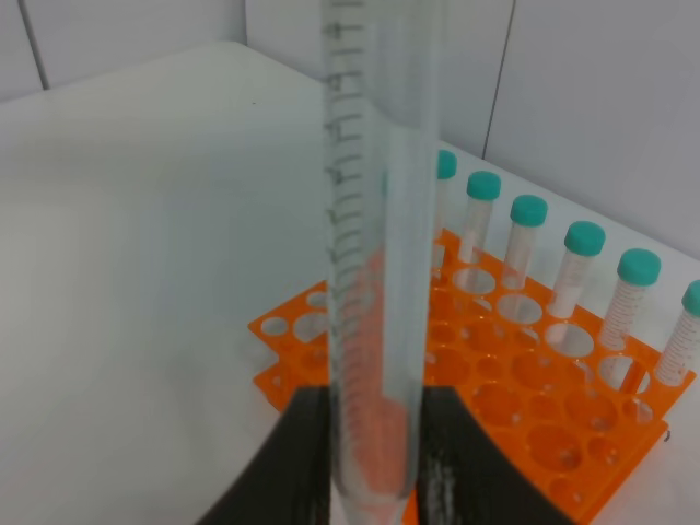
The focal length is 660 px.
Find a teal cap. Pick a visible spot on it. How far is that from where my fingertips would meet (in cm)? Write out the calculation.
Where the fingertips would meet: at (373, 435), depth ≈ 12.0 cm
Teal cap: at (640, 265), depth ≈ 34.9 cm
Forward = object depth - fingertip depth = 34.9 - 12.0 = 22.9 cm
Right of the fingertips ≈ 14.9 cm
Down from the fingertips ≈ -3.1 cm
Straight-line distance = √(forward² + right² + down²) = √(22.9² + 14.9² + (-3.1)²) = 27.5 cm
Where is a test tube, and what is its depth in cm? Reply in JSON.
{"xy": [528, 212], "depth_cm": 38.7}
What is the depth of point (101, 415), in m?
0.104
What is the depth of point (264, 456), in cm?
9.1
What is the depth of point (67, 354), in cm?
43.9
